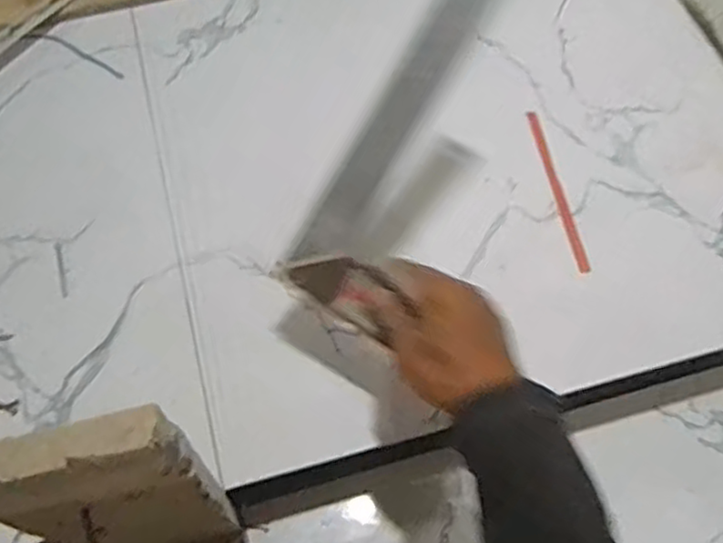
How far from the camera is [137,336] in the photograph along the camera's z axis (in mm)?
565

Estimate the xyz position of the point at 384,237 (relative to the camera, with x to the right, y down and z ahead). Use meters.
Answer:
(0.021, -0.030, 0.603)

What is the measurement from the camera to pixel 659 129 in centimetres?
69.0

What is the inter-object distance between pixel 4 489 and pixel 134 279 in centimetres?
33.1

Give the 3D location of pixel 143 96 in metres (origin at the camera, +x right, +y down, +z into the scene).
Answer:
(-0.217, -0.174, 0.678)

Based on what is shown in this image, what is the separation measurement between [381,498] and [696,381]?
1.109ft

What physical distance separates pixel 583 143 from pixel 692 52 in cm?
18.8

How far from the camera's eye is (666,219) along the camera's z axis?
642 mm

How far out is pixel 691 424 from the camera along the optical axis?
669 mm

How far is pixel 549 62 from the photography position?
729mm

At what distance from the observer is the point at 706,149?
0.68 meters

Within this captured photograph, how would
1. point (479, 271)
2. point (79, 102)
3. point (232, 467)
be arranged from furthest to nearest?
point (79, 102), point (479, 271), point (232, 467)

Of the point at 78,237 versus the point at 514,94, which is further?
the point at 514,94

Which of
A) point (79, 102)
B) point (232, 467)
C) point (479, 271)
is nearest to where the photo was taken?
point (232, 467)

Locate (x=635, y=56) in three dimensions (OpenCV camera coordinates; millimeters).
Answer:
(296, -233, 739)

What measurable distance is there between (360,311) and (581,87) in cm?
39.4

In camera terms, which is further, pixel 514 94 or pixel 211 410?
pixel 514 94

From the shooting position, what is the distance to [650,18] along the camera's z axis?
2.490 ft

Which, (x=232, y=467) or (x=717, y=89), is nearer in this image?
(x=232, y=467)

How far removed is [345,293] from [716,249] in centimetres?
36.7

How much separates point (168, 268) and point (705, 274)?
47.7 cm

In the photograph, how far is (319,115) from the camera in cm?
67.8

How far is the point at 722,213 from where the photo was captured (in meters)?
0.64
